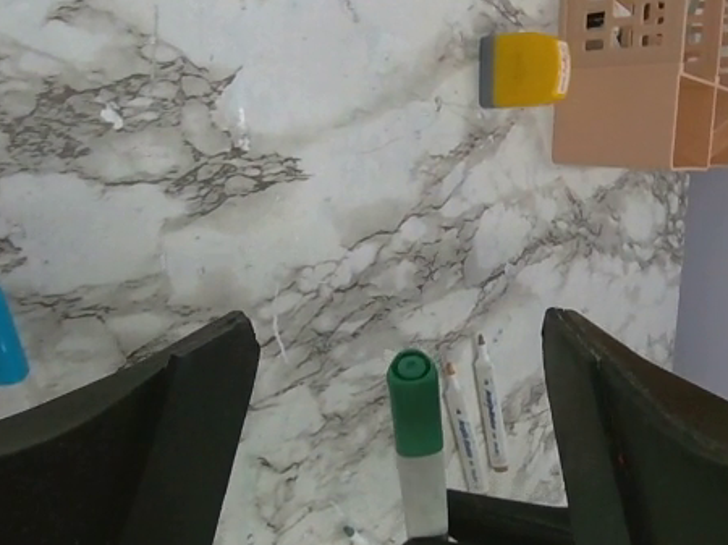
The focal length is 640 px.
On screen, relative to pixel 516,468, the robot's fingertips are higher.
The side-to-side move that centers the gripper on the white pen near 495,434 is 5.6 centimeters to the right.
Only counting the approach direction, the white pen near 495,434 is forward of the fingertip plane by 10.3 centimeters.
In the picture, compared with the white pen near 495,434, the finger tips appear higher.
